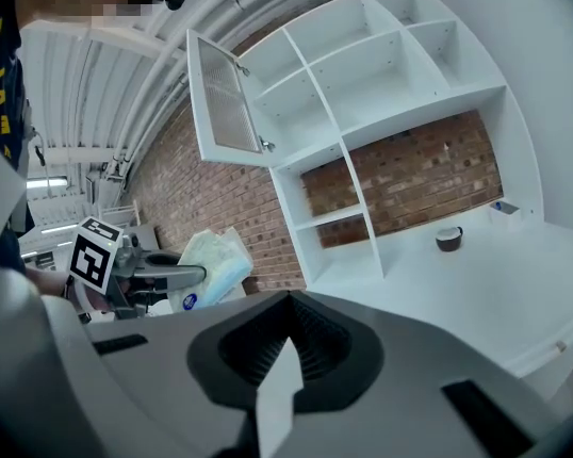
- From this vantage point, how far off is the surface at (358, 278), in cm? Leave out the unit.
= 56.5
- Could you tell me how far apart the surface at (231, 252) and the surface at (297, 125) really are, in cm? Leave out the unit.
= 77.6
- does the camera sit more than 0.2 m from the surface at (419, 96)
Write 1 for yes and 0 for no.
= 1
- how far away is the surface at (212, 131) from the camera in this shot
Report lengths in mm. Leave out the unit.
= 378
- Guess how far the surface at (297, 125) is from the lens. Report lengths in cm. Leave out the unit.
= 73.4
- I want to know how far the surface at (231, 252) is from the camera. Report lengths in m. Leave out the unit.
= 0.232
